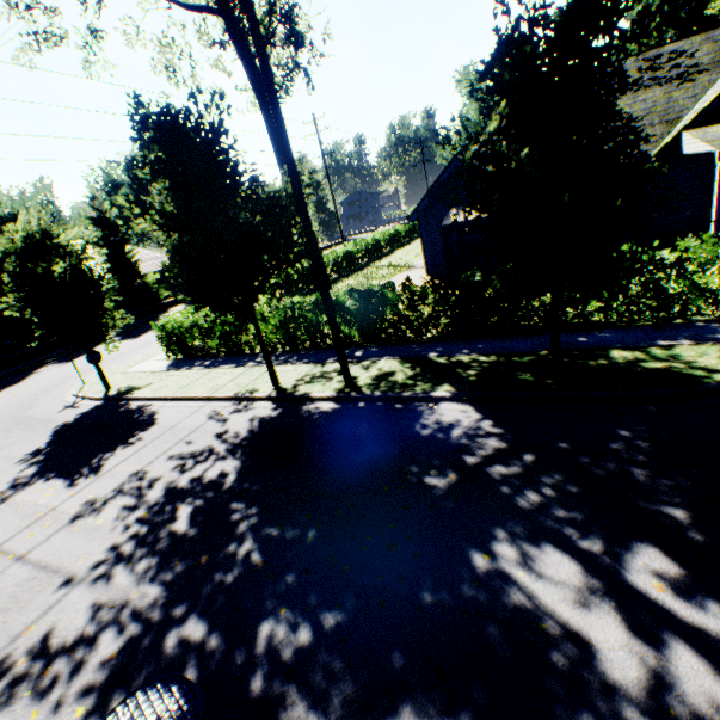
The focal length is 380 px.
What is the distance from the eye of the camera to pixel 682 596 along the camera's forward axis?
11.8 ft

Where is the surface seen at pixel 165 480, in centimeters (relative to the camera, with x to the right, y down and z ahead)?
(-389, 241, 763)

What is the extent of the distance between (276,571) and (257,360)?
30.8ft

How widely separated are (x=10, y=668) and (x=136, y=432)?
624 cm

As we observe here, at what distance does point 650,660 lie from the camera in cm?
319

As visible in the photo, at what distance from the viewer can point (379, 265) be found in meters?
29.8

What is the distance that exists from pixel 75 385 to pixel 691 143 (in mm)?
25554

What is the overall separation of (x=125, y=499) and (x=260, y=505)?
3.08 m

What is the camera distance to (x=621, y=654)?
3276 millimetres

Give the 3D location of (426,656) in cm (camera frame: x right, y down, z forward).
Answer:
(63, 280, 360)

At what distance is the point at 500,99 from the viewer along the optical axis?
20.5ft

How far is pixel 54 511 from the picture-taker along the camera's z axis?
7500mm

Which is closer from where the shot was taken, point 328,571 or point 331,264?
point 328,571

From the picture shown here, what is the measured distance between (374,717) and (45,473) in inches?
381

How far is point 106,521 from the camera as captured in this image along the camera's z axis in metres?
6.81

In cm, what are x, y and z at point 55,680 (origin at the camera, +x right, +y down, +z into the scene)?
(-338, 355, 424)

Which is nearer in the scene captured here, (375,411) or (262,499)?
(262,499)

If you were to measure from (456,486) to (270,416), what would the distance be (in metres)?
5.18

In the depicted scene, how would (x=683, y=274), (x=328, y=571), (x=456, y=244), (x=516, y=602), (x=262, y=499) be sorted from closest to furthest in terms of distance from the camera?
(x=516, y=602) < (x=328, y=571) < (x=262, y=499) < (x=683, y=274) < (x=456, y=244)

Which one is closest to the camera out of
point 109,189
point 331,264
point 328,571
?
point 328,571

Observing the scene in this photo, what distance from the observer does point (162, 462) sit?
27.4ft

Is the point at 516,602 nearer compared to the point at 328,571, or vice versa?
the point at 516,602

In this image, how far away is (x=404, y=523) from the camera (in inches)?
204
